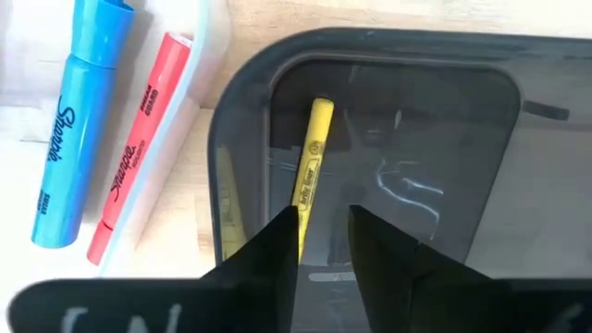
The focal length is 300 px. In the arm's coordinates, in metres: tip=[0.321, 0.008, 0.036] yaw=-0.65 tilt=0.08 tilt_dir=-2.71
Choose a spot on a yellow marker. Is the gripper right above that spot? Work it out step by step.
Yellow marker: at (310, 176)
Spot straight below the gripper: (322, 168)
Gap right in the image ~ -0.006 m
Gap up in the image ~ 0.002 m
Image right, in the arm's axes = (cos(yaw), sin(yaw)) = (cos(-0.65), sin(-0.65)) = (0.796, -0.605)
Image up, in the arm's axes = (-sin(yaw), cos(yaw)) = (0.605, 0.796)
Move = gap right * image right + gap up * image up = -0.006 * (0.796, -0.605) + 0.002 * (0.605, 0.796) = (-0.004, 0.005) m
New position = tip + move = (0.321, 0.008) + (-0.004, 0.005) = (0.317, 0.013) m
Length of the move = sqrt((-0.004)**2 + 0.005**2) = 0.006 m
Lined up (within 0.02 m)? 0.006 < 0.02, so yes
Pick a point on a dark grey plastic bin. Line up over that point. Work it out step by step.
Dark grey plastic bin: at (481, 139)
Spot straight below the gripper: (322, 168)
Gap right in the image ~ 0.080 m
Gap up in the image ~ 0.014 m
Image right, in the arm's axes = (cos(yaw), sin(yaw)) = (cos(-0.65), sin(-0.65)) = (0.796, -0.605)
Image up, in the arm's axes = (-sin(yaw), cos(yaw)) = (0.605, 0.796)
Move = gap right * image right + gap up * image up = 0.080 * (0.796, -0.605) + 0.014 * (0.605, 0.796) = (0.072, -0.037) m
New position = tip + move = (0.321, 0.008) + (0.072, -0.037) = (0.393, -0.029) m
Length of the move = sqrt(0.072**2 + (-0.037)**2) = 0.081 m
Lined up to begin with (within 0.02 m)? 0.081 >= 0.02, so no
